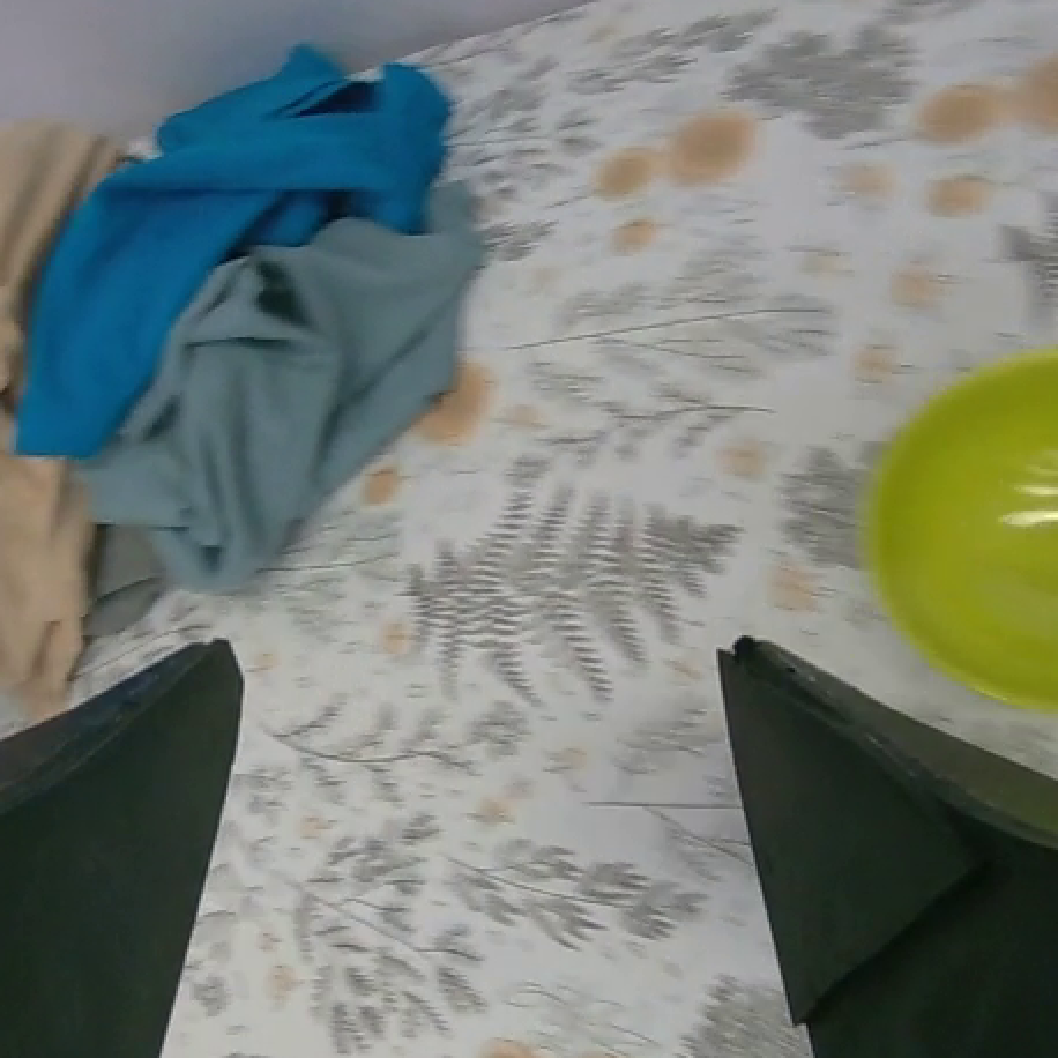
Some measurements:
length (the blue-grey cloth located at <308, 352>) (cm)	24.1
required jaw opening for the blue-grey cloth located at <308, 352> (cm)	10.9
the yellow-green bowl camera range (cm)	28.9
